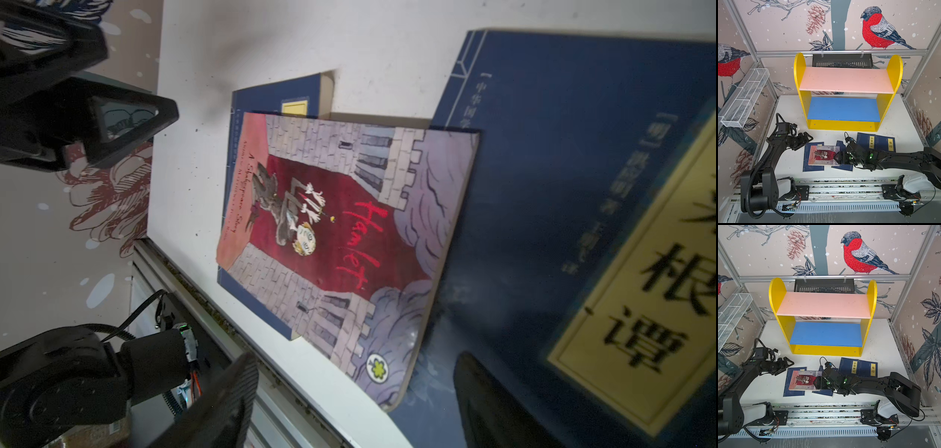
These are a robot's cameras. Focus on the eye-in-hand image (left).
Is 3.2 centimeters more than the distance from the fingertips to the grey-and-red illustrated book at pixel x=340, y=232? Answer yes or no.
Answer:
No.
